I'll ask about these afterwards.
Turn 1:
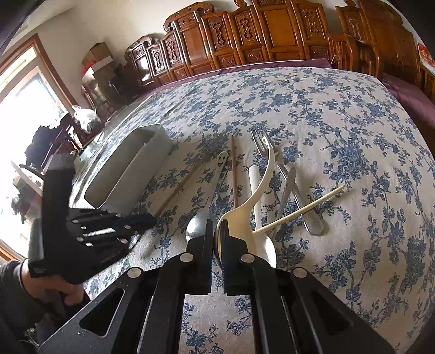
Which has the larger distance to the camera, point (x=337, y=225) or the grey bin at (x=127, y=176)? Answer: The grey bin at (x=127, y=176)
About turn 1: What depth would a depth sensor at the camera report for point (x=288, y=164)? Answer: Approximately 21.2 centimetres
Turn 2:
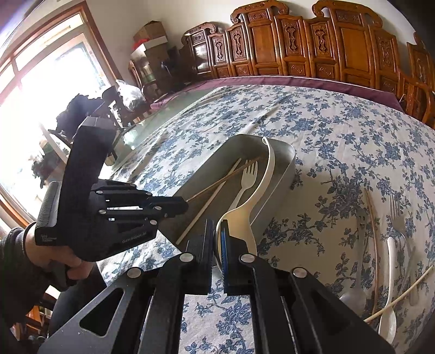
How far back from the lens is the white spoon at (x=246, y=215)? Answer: Approximately 14.4 centimetres
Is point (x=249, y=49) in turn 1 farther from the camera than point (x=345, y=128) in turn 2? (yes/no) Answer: Yes
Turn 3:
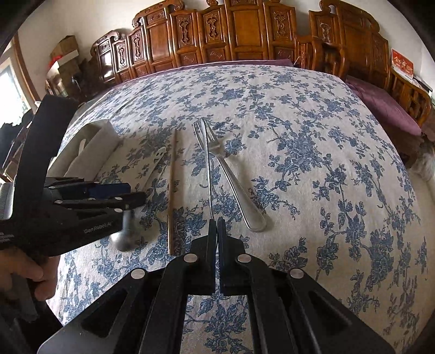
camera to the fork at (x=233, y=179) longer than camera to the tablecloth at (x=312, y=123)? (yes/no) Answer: No
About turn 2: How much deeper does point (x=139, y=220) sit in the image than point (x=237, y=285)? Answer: Approximately 7.6 centimetres
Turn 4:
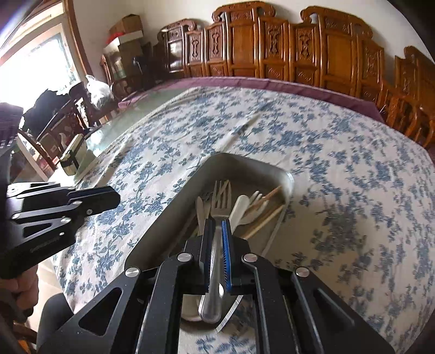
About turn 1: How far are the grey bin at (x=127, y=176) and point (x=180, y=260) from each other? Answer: Approximately 22.5 centimetres
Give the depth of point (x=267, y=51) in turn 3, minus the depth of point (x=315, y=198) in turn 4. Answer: 62.0 centimetres
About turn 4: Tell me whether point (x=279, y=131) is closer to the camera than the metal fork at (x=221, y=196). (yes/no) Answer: No
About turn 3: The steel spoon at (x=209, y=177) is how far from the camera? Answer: Approximately 19.9 centimetres
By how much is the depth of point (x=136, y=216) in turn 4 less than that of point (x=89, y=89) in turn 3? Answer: 98.6 centimetres
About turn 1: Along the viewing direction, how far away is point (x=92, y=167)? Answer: Approximately 48.2 centimetres
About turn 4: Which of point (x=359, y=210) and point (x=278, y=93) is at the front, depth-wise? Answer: Point (x=359, y=210)
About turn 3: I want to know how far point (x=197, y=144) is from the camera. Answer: Approximately 24.1 centimetres
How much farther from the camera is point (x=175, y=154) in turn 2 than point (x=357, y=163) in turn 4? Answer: 16.9 centimetres
